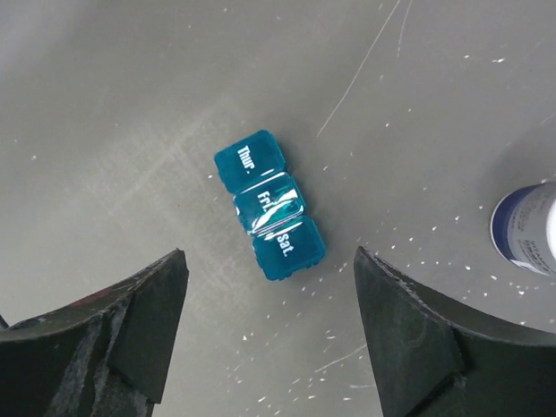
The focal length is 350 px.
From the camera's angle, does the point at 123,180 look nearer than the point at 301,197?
No

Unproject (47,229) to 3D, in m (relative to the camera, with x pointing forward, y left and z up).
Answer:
(0.262, 0.174, -0.016)

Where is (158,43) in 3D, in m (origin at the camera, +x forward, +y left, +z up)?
(0.254, 0.086, 0.120)

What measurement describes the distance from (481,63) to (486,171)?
0.07m

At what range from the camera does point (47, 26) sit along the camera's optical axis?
27.0 cm

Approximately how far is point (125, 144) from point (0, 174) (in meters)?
0.11

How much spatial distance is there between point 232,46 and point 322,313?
0.19 metres

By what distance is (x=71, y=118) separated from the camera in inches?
10.36

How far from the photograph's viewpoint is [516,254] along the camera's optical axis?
0.19m

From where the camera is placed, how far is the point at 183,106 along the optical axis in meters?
0.25

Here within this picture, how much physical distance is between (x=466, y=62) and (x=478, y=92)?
21 millimetres

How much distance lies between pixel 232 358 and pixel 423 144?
18.8cm

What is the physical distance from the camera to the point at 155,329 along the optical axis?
0.10m

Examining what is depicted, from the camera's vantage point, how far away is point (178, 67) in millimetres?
250

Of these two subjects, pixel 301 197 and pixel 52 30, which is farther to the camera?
pixel 52 30

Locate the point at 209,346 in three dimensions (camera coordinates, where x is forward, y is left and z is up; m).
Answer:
(0.238, 0.046, -0.094)

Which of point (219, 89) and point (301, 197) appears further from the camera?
point (219, 89)

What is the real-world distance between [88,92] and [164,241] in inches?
5.00

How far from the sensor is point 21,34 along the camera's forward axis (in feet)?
0.90

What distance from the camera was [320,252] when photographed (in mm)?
205

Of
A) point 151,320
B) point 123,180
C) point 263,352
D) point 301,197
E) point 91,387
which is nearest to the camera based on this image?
point 91,387

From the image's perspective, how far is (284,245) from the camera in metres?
0.21

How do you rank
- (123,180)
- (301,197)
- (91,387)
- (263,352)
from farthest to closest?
(123,180), (263,352), (301,197), (91,387)
